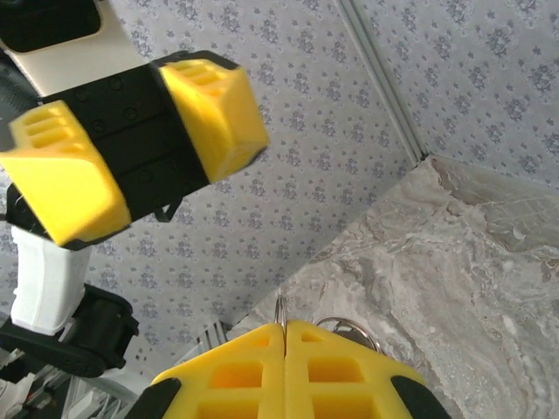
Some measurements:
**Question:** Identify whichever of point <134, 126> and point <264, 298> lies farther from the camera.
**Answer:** point <264, 298>

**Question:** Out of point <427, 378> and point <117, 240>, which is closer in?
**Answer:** point <427, 378>

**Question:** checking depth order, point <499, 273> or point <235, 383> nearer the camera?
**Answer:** point <235, 383>

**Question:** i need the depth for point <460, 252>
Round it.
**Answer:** 26 inches

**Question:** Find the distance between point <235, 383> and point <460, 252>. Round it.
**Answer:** 27 inches

